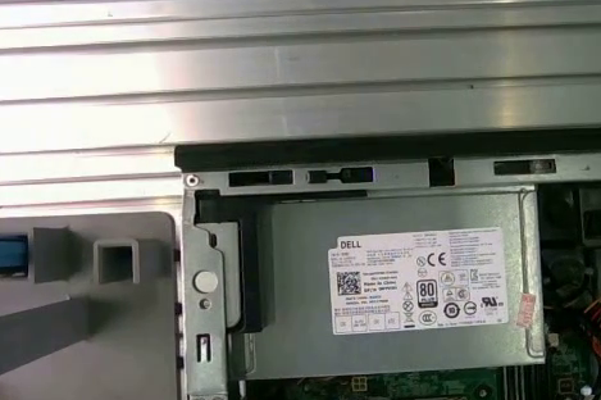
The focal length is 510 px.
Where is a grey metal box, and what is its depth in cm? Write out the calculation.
Position in the image: (296, 345)
Edge pixels: (263, 289), (540, 275)
Size in pixels = √((540 - 263)² + (289 - 275)²) = 277 px
Actual size ≈ 12.1 cm
Depth = focal length × actual size / size in pixels = 510 × 12.1 / 277 = 22.3 cm
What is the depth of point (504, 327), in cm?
22.1
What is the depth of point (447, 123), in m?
0.385
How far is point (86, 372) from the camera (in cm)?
36.7
